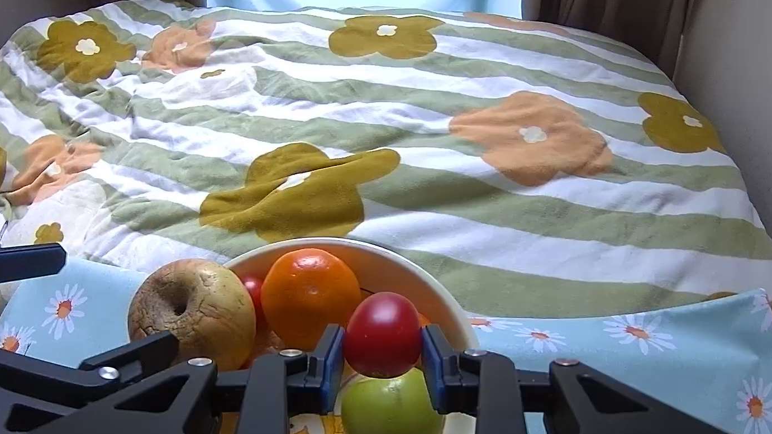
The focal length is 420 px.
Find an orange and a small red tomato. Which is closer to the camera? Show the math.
Orange: pixel (310, 291), depth ~ 22.8 cm
Small red tomato: pixel (381, 344), depth ~ 13.1 cm
Depths: 13.1 < 22.8
Closer to the camera: small red tomato
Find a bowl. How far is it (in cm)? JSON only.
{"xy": [378, 268], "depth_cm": 26.6}
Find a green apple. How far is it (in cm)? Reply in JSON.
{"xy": [384, 413], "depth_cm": 18.8}
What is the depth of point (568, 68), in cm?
83.0
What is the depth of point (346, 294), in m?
0.237
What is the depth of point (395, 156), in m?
0.617
